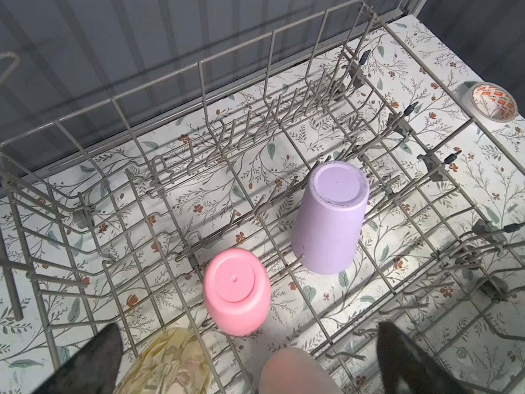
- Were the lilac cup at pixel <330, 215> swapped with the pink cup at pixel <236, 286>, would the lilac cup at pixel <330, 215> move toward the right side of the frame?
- No
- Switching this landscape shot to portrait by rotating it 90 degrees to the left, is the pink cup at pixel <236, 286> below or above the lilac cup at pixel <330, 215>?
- Below
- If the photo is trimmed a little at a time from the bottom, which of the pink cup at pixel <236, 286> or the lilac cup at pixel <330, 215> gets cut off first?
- The pink cup
